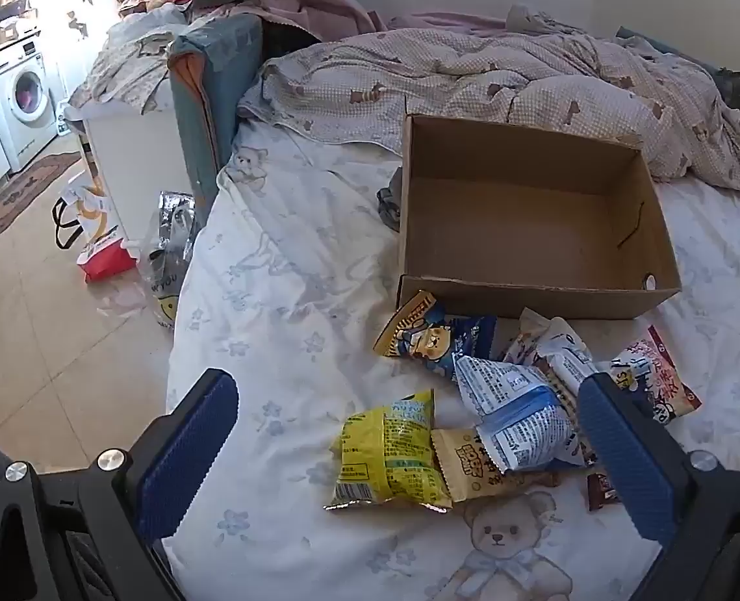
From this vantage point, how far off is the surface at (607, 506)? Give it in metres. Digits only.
0.243
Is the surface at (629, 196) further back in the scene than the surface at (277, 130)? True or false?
false
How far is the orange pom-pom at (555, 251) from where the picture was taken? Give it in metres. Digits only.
not found
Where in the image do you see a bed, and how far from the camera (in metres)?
(287, 259), 0.439 m
